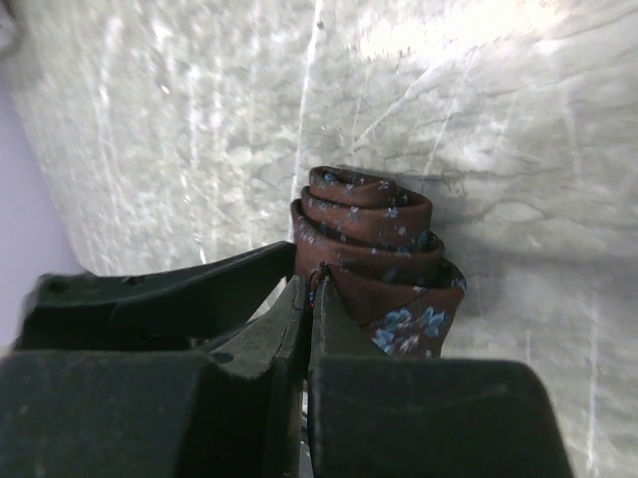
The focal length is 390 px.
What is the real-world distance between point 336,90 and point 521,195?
0.094 m

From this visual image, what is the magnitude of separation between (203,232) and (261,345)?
0.846ft

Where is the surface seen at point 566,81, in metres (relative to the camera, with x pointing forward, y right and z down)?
(0.120, 0.075, -0.048)

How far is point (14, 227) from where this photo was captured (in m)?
0.665

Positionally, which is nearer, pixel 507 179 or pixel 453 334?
pixel 507 179

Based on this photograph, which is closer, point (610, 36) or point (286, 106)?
point (610, 36)

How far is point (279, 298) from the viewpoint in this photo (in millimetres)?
117

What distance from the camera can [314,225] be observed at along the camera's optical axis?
0.169 metres

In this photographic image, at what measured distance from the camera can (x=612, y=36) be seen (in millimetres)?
110

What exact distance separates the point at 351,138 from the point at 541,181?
0.278 ft

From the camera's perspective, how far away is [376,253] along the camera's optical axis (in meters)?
0.148

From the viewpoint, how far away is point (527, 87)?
0.420 ft

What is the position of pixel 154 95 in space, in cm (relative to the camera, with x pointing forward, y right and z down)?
(29.9, -13.3, -10.9)

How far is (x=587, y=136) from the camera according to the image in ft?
0.399

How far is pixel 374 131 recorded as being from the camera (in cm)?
17.5

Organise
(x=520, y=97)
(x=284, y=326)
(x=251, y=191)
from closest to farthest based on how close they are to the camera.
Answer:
(x=284, y=326), (x=520, y=97), (x=251, y=191)

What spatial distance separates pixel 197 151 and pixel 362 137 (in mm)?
152

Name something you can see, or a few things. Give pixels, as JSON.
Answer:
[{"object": "tie", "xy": [375, 235]}]
